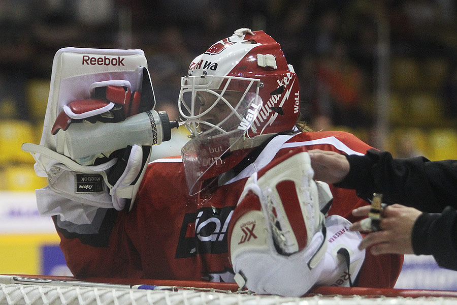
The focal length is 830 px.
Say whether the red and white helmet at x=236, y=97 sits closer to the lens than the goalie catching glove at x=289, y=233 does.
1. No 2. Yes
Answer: 1.
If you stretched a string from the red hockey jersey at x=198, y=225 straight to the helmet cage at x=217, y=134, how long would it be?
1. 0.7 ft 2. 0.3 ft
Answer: 1.
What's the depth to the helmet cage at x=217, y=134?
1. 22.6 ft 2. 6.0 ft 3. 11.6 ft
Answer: 2.
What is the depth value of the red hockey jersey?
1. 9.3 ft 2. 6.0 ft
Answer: 2.
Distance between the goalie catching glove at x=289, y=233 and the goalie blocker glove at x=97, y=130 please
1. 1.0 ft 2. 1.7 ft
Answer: 2.
